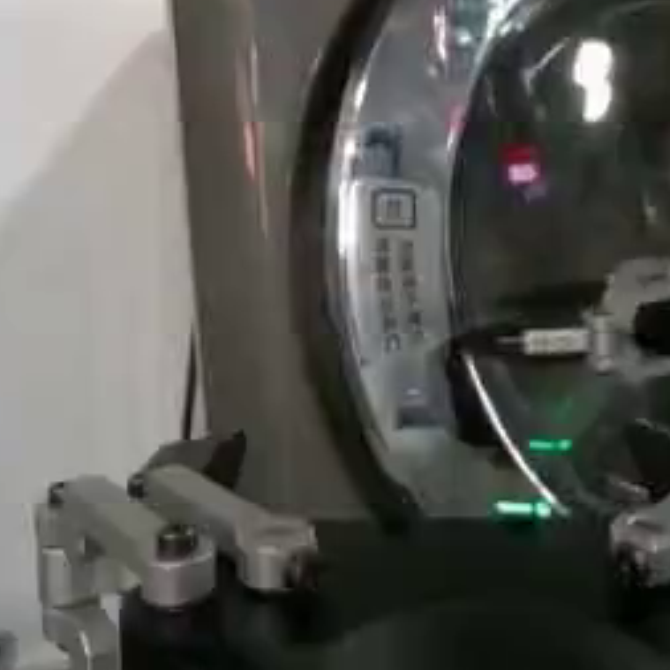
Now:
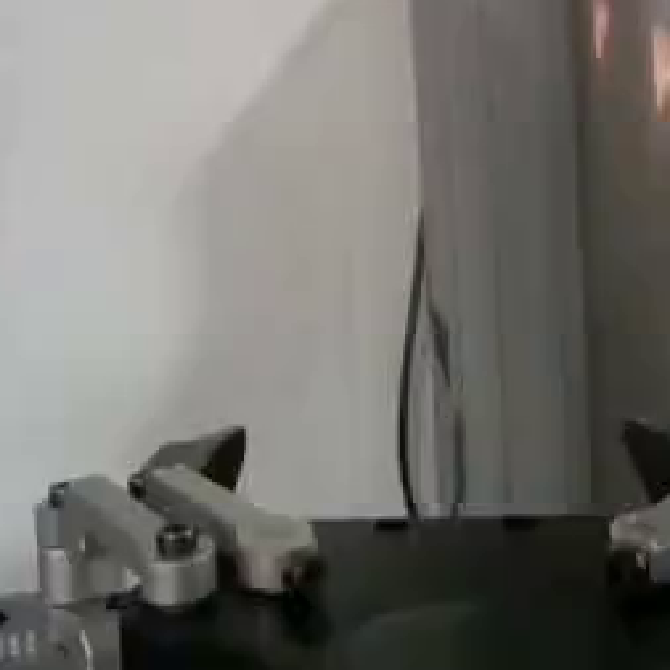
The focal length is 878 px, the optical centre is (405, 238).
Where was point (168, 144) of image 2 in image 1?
out of view
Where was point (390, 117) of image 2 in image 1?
[170, 195]
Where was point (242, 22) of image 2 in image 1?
[19, 110]
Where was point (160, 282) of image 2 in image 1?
out of view
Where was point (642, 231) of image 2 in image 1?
[241, 232]
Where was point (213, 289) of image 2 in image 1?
out of view
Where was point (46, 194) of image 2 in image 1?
out of view
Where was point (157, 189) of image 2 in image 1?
out of view
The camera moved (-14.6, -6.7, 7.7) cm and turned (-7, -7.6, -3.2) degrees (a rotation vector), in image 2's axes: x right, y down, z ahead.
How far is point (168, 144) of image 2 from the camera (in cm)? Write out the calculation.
In image 1: out of view, so can't triangulate
Depth: about 120.1 cm
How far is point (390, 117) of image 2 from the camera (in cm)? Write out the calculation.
In image 1: (170, 195)
Lens distortion: small
With the camera's turn undone = (170, 195) rotated by (7, 7.6, 3.2) degrees = (295, 79)
Disparity in x = 295 - 390 = -95 px
Pixels from centre = 295 - 405 = -110 px
Depth = (focal length * move right - pixels from centre * move ahead) / disparity = (878 * (-14.6) - (-110) * 7.7) / (-95) = (-12818.8 - (-847)) / (-95) = -11971.8 / (-95) = 126.0 cm
